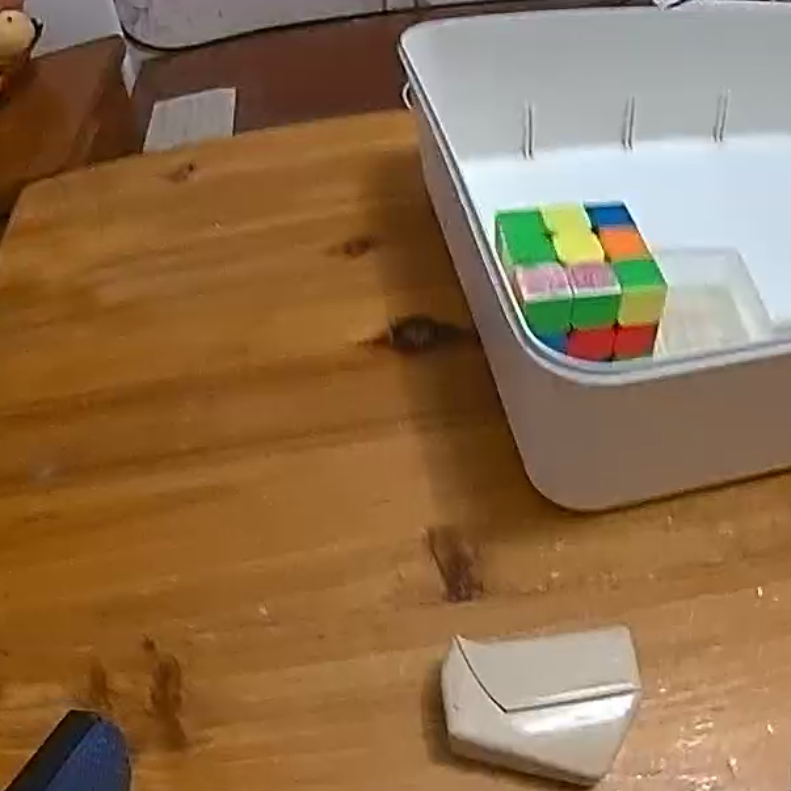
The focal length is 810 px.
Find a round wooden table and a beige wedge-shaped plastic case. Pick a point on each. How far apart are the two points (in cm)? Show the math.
Round wooden table: pixel (244, 453), depth ≈ 30.8 cm
Beige wedge-shaped plastic case: pixel (542, 702), depth ≈ 22.5 cm
Difference in the image plane ≈ 13.1 cm
Depth difference = 30.8 - 22.5 = 8.3 cm
Total distance = √(difference in the image plane² + depth difference²) = √(13.1² + 8.3²) = 15.5 cm
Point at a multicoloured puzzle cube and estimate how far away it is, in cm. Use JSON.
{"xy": [581, 282], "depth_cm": 27.4}
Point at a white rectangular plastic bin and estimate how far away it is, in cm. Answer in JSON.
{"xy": [730, 426], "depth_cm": 25.1}
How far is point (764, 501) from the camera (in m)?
0.287
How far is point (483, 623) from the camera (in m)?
0.266
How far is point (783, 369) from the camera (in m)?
0.226
